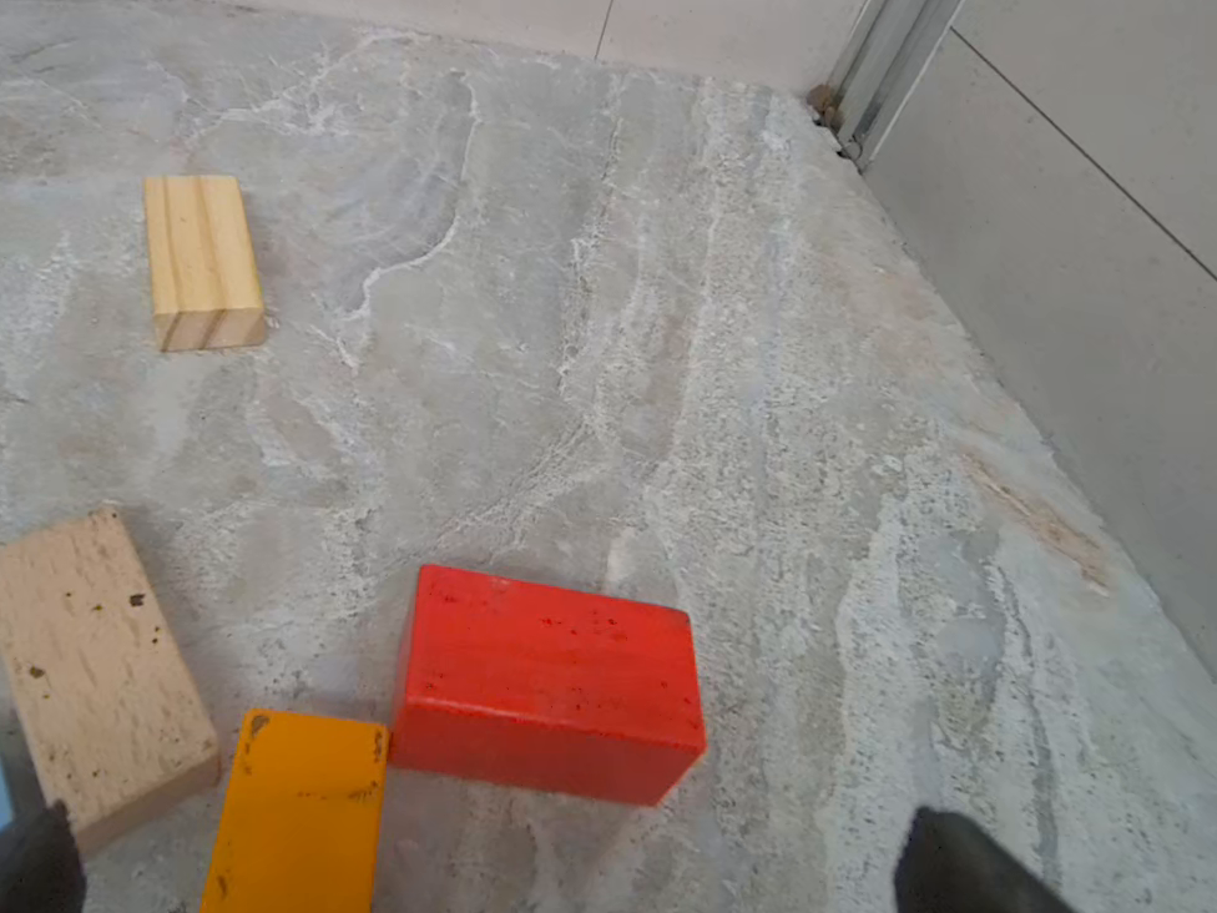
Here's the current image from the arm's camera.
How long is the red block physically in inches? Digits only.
2.4
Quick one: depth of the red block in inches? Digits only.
6.6
